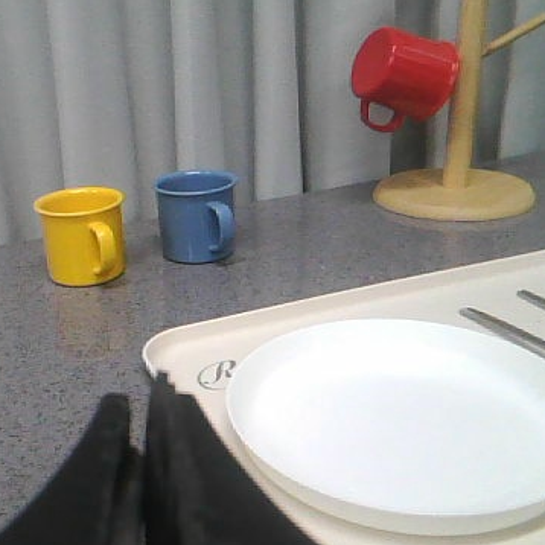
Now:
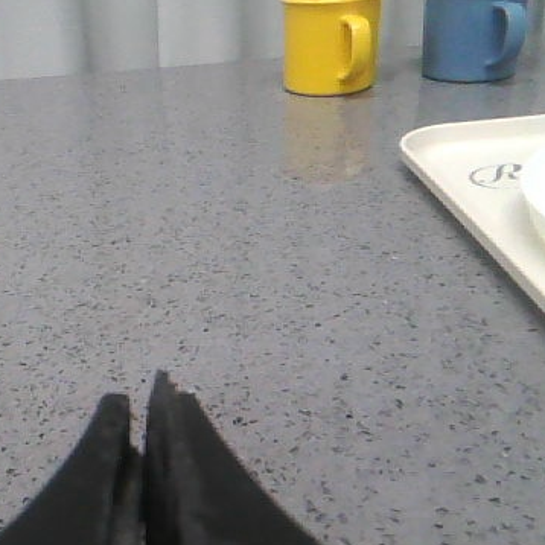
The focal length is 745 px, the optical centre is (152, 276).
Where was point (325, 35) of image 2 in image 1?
[78, 240]
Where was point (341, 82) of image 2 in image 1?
[97, 276]
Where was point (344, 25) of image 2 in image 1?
[92, 232]
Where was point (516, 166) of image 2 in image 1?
[232, 363]
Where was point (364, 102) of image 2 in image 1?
[117, 292]
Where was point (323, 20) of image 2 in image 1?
[74, 228]
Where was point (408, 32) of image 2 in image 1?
[152, 206]
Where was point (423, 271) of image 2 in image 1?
hidden
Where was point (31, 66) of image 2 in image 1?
out of view
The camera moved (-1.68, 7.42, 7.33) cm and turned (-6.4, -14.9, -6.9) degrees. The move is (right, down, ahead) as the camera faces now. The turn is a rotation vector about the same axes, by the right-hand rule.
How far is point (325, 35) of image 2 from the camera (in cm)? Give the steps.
Match in image 1: (78, 240)
Lens distortion: small
Corrected for the turn = (78, 240) rotated by (6.4, 14.9, 6.9) degrees = (283, 158)
Shift in y = 158 - 35 = 123 px
Pixels from centre = 158 - 276 = -118 px
Depth = (focal length * move down - pixels from centre * move ahead) / shift = (745 * 7.42 - (-118) * 7.33) / 123 = (5527.9 - (-864.94)) / 123 = 6392.84 / 123 = 52.0 cm
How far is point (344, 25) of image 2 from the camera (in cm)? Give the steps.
Match in image 1: (92, 232)
Lens distortion: small
Corrected for the turn = (92, 232) rotated by (6.4, 14.9, 6.9) degrees = (299, 151)
Shift in y = 151 - 25 = 126 px
Pixels from centre = 151 - 276 = -125 px
Depth = (focal length * move down - pixels from centre * move ahead) / shift = (745 * 7.42 - (-125) * 7.33) / 126 = (5527.9 - (-916.25)) / 126 = 6444.15 / 126 = 51.1 cm
